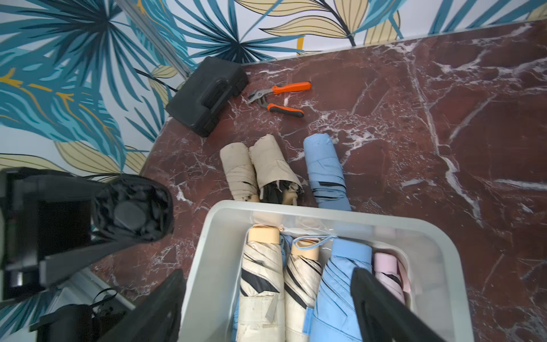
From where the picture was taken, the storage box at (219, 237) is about thirty centimetres away.
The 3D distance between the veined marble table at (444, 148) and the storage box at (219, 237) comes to forty-one centimetres.
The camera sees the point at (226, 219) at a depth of thirty-one centimetres.
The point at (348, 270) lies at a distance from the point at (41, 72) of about eighty centimetres.
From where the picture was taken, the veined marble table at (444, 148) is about thirty-four centimetres away.
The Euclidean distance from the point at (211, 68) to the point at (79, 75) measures thirty-seven centimetres.
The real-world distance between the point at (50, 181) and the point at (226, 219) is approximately twenty centimetres.
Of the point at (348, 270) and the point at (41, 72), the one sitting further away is the point at (41, 72).
